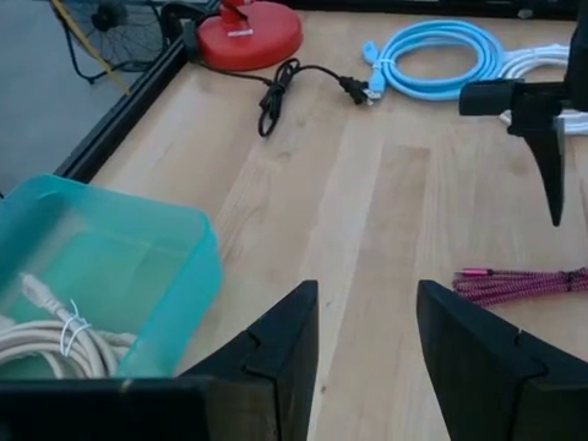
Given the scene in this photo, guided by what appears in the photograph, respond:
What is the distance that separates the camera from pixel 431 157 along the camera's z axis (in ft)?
1.301

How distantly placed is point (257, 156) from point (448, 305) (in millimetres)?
370

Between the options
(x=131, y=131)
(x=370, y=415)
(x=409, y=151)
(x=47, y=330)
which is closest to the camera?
(x=370, y=415)

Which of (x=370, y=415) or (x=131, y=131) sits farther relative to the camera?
(x=131, y=131)

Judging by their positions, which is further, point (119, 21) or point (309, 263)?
point (119, 21)

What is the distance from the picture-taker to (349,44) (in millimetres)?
549

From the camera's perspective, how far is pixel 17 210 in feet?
1.191

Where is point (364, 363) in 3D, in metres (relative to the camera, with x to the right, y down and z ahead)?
(0.051, 0.104, 0.283)

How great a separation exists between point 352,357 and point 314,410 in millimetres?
45

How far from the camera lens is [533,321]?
28.0 cm

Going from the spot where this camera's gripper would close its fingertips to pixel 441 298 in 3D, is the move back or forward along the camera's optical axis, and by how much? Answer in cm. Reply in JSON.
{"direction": "back", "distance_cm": 1.9}

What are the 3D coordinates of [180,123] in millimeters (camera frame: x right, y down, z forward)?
(-135, -117, 492)

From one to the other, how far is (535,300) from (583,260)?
5.9cm

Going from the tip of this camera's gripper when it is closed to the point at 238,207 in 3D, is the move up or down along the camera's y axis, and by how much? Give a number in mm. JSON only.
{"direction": "up", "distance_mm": 33}

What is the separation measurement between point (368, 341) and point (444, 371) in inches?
8.60

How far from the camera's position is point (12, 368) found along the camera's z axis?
313 mm

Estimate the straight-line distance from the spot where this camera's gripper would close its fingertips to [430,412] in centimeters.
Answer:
19.7

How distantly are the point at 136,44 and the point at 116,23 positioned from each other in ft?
0.432

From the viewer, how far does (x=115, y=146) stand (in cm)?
48.0

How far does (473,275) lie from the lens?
0.988 ft

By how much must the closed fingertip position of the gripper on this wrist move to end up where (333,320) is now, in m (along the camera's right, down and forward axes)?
(0.012, 0.058, 0.199)

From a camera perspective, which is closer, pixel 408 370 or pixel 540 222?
pixel 408 370

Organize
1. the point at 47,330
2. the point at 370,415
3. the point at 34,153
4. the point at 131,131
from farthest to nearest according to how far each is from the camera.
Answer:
the point at 34,153, the point at 131,131, the point at 47,330, the point at 370,415

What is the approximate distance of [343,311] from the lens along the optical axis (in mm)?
310

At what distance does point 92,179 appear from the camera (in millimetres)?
451

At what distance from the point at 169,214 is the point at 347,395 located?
0.631 ft

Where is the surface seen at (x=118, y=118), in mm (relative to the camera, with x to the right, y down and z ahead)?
(-208, -122, 491)
